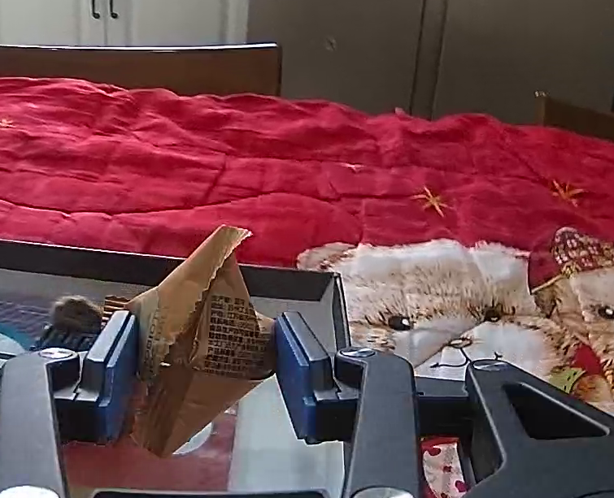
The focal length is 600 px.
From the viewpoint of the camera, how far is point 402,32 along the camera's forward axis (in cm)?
128.5

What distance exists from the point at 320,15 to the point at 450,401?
4.274 ft

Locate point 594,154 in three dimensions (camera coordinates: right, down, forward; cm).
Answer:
(26.8, -7.8, 51.2)

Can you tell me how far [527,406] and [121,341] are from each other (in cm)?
7.5

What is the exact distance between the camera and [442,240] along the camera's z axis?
0.37m

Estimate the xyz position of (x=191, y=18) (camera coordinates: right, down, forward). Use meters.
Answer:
(-0.322, -0.662, 1.632)

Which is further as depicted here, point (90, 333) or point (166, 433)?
point (90, 333)

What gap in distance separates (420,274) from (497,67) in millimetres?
1126

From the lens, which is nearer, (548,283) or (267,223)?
(548,283)

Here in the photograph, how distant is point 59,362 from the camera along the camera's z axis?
94mm

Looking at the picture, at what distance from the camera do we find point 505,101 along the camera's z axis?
1.34 m

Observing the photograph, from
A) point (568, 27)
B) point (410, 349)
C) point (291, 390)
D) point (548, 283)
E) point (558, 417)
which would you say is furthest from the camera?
point (568, 27)

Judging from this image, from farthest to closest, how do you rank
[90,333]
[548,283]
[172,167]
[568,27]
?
[568,27]
[172,167]
[548,283]
[90,333]

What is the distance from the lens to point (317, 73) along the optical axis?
1348mm

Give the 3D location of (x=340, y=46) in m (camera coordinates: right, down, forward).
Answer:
(0.083, -0.451, 1.314)

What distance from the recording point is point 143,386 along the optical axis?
0.13 m

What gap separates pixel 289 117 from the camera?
0.52 m

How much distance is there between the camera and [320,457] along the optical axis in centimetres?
22.1

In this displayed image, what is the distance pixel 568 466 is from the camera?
65 mm

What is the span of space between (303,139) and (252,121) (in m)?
0.05

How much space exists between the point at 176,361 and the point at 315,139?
37.6 cm

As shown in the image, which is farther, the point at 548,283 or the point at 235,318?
the point at 548,283

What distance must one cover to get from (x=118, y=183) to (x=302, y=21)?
1.01 metres
